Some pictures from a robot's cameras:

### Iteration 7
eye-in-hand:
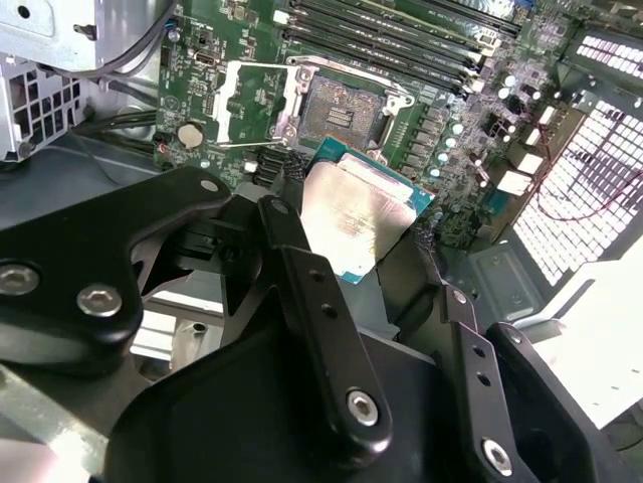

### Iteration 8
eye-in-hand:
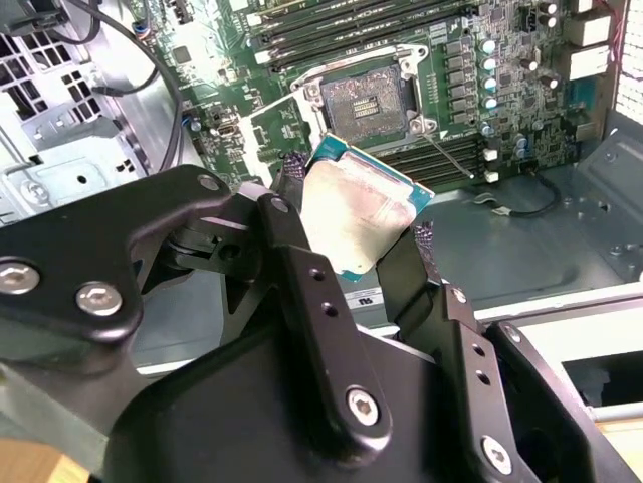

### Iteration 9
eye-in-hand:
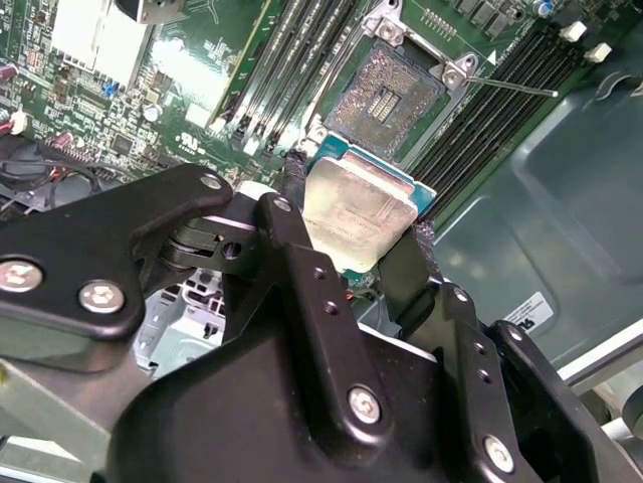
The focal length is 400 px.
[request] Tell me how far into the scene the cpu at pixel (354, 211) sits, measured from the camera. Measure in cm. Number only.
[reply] 14.4
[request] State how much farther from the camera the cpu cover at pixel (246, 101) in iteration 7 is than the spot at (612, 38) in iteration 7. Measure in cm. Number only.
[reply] 6.9
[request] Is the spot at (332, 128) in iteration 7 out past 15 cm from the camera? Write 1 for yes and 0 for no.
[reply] 1
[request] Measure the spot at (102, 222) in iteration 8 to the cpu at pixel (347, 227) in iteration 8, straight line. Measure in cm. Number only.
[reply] 8.8
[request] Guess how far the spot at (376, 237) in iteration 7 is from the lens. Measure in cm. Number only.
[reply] 15.0
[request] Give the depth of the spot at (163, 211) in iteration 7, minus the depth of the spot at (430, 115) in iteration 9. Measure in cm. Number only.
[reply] -15.9
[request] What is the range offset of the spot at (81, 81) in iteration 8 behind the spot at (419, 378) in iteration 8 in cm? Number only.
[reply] 21.8
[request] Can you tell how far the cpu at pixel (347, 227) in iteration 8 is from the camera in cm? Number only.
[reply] 14.7
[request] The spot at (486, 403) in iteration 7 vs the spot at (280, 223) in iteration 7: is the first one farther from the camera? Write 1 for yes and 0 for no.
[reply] 0
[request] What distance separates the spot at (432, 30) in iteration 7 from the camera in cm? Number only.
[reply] 27.9
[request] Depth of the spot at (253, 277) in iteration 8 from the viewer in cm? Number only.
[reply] 11.0
